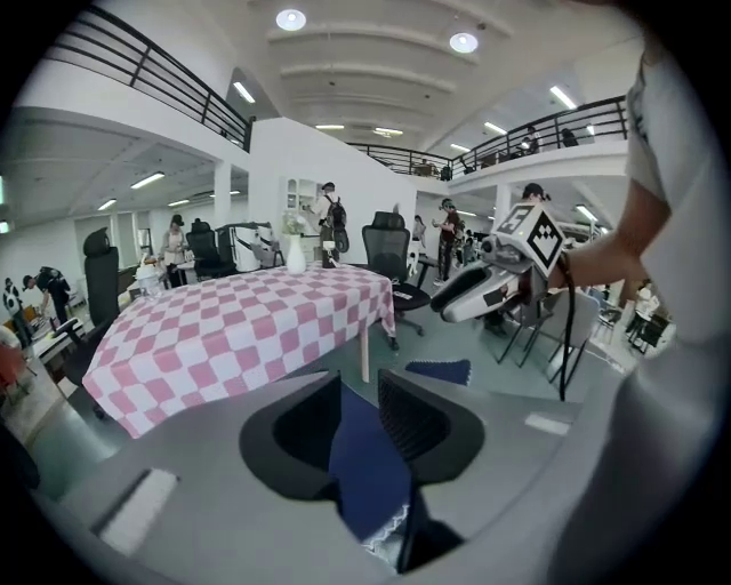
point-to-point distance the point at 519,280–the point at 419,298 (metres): 1.30
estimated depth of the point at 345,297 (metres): 0.66
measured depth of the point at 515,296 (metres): 0.18
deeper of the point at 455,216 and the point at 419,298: point at 455,216
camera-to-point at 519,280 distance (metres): 0.16
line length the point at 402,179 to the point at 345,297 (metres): 4.06
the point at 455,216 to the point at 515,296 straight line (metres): 3.32
